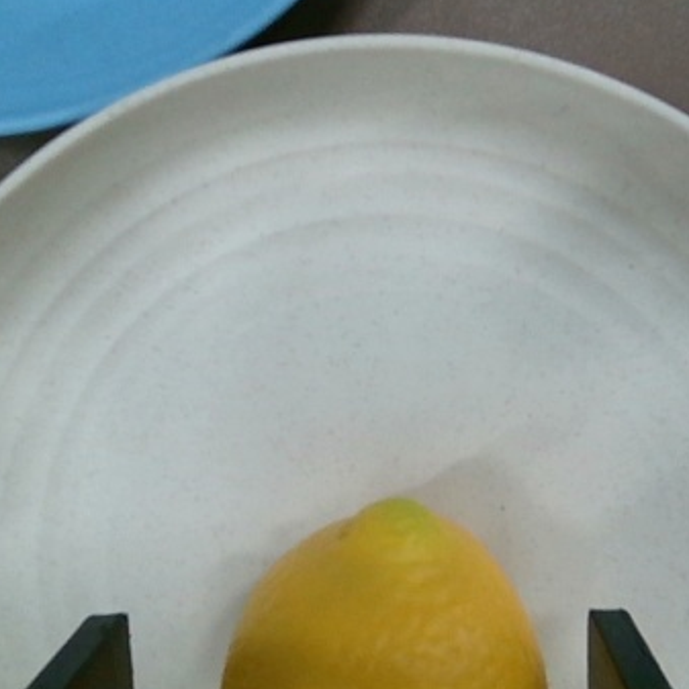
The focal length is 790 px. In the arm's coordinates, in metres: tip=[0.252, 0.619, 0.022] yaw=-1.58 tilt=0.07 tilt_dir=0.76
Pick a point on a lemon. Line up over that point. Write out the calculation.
Lemon: pixel (387, 683)
Spot straight below the gripper: (359, 626)
Error right in the image ≈ 0.008 m
Error up in the image ≈ 0.007 m, after correcting for the viewing angle (in raw pixels, the point is below the landing spot)
Image right, in the arm's axes = (cos(yaw), sin(yaw)) = (cos(-1.58), sin(-1.58)) = (-0.009, -1.000)
Image up, in the arm's axes = (-sin(yaw), cos(yaw)) = (1.000, -0.009)
Move = error right * image right + error up * image up = 0.008 * (-0.009, -1.000) + 0.007 * (1.000, -0.009) = (0.007, -0.008) m
New position = tip + move = (0.252, 0.619) + (0.007, -0.008) = (0.259, 0.611) m
Length of the move = sqrt(0.007^2 + (-0.008)^2) = 0.011 m
Lined up to begin with (within 0.02 m)? 0.011 < 0.02, so yes
